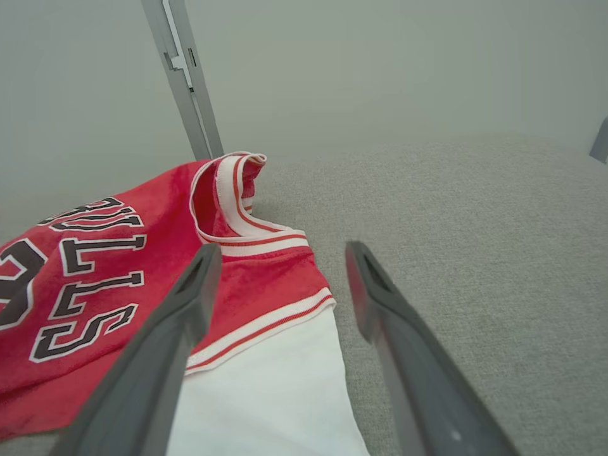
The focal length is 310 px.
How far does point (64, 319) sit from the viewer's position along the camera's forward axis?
20.1cm

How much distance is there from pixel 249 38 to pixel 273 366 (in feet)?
2.137

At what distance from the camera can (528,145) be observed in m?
0.425

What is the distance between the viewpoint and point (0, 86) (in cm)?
63.6

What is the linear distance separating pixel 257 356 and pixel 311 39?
64.5 cm

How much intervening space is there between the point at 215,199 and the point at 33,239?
5.29 inches

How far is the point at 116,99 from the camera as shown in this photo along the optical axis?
26.71 inches

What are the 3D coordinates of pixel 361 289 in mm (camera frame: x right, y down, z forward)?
(16, 18, 92)

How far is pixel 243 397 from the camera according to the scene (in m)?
0.178

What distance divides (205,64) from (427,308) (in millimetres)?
661

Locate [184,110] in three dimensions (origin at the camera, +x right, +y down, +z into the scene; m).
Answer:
(-0.279, -0.275, 0.706)

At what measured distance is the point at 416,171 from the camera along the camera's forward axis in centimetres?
37.8

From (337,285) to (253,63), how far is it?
1.926 feet

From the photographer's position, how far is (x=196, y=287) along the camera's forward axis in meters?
0.084

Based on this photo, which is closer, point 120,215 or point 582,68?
point 120,215

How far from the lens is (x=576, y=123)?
78.2cm

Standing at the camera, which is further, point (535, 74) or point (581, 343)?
point (535, 74)

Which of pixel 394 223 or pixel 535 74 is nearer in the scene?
pixel 394 223

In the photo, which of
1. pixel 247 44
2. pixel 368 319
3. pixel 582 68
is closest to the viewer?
pixel 368 319

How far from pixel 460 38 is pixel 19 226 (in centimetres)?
84.2

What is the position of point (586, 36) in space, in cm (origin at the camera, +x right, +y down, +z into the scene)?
(58.8, -39.9, 67.5)

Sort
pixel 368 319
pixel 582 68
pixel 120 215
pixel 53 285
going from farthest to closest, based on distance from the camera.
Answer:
1. pixel 582 68
2. pixel 120 215
3. pixel 53 285
4. pixel 368 319

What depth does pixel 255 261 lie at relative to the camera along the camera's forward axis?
9.42 inches
